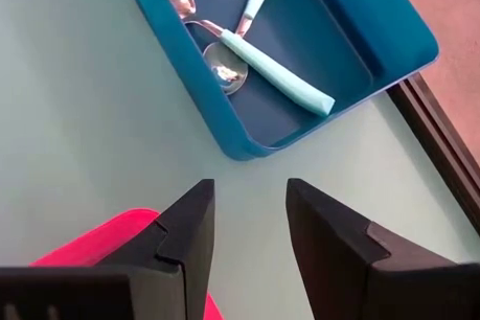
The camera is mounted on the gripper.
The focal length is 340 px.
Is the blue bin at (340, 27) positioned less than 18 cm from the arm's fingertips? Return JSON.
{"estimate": false}
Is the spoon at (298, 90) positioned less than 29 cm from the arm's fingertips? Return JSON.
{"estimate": true}
